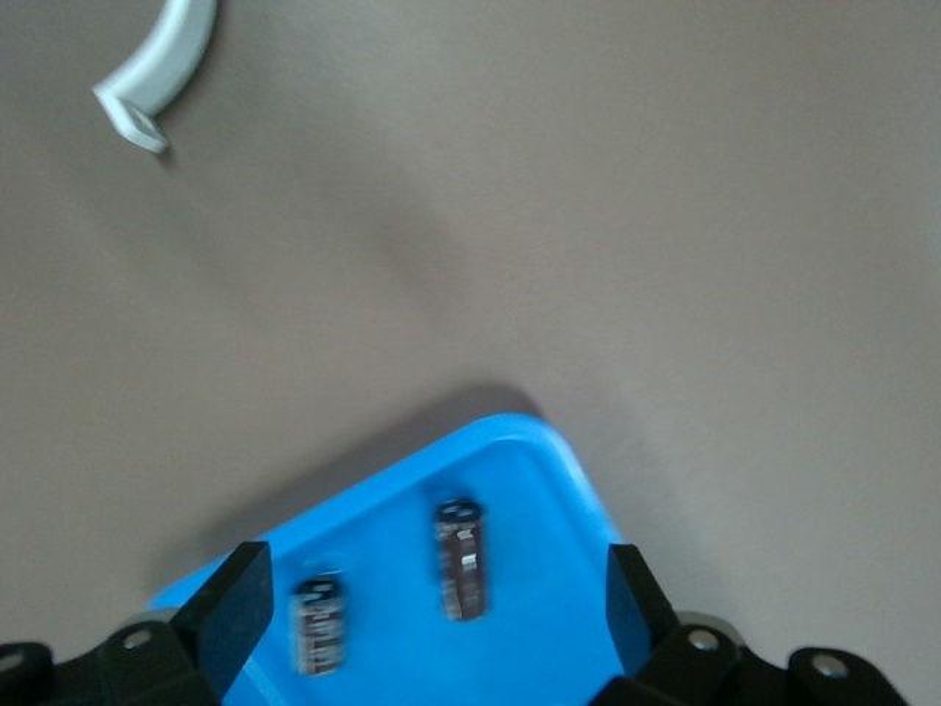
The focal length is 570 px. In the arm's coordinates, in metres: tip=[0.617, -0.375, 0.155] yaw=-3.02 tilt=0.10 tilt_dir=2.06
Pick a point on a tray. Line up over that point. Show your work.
Tray: at (568, 465)
Spot straight below the gripper: (446, 436)
Offset right in the image ≈ 0.062 m
Offset up in the image ≈ -0.017 m
Image right, in the arm's axes = (cos(yaw), sin(yaw)) = (cos(-3.02), sin(-3.02)) = (-0.993, -0.121)
Image up, in the arm's axes = (-sin(yaw), cos(yaw)) = (0.121, -0.993)
Move = offset right * image right + offset up * image up = 0.062 * (-0.993, -0.121) + (-0.017) * (0.121, -0.993) = (-0.064, 0.009) m
Goal = tip + move = (0.617, -0.375) + (-0.064, 0.009) = (0.553, -0.366) m
Distance to move = sqrt((-0.064)^2 + 0.009^2) = 0.065 m
Lined up already (within 0.02 m)? 0.065 >= 0.02, so no
